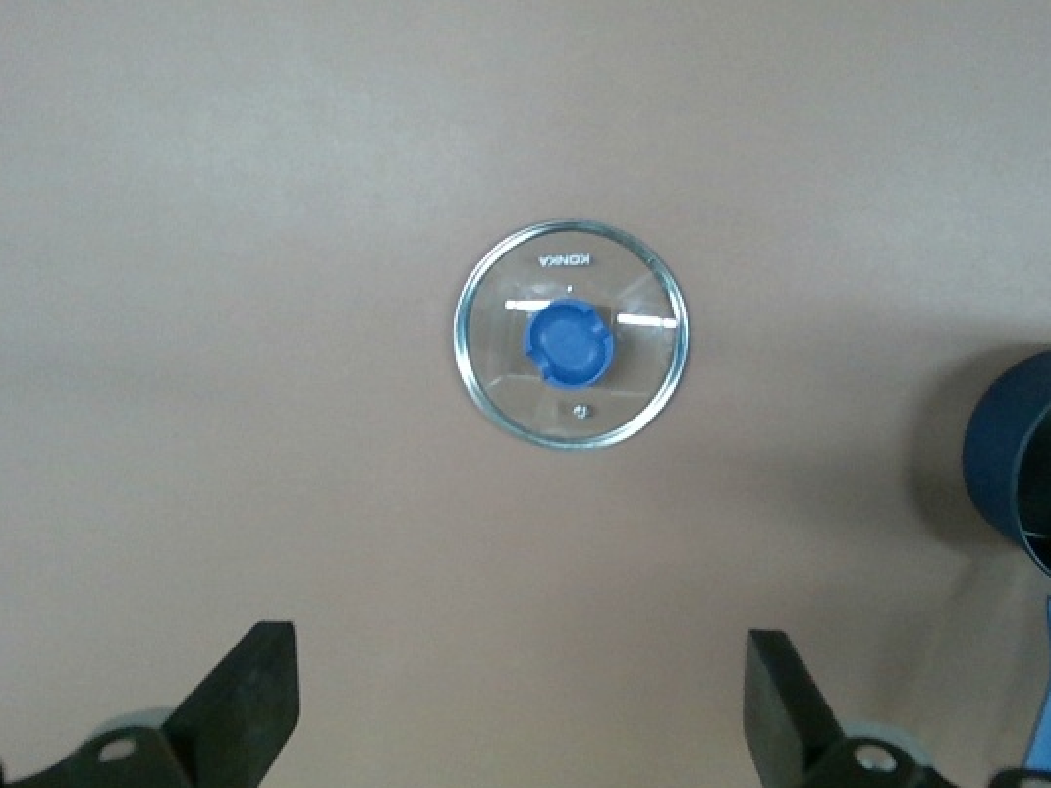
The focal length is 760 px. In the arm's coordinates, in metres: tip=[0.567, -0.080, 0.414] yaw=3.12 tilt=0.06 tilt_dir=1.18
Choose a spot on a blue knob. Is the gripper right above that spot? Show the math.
Blue knob: at (570, 344)
Where the gripper would land: (568, 386)
Offset right in the picture ≈ 0.004 m
Offset up in the picture ≈ 0.038 m
Picture right, in the arm's axes = (cos(yaw), sin(yaw)) = (cos(3.12), sin(3.12)) = (-1.000, 0.022)
Picture up, in the arm's axes = (-sin(yaw), cos(yaw)) = (-0.022, -1.000)
Move = offset right × picture right + offset up × picture up = 0.004 × (-1.000, 0.022) + 0.038 × (-0.022, -1.000) = (-0.005, -0.038) m
Target = tip + move = (0.567, -0.080) + (-0.005, -0.038) = (0.562, -0.118) m
Length of the move = √((-0.005)² + (-0.038)²) = 0.038 m
Lined up (within 0.02 m)? 0.038 ≥ 0.02, so no
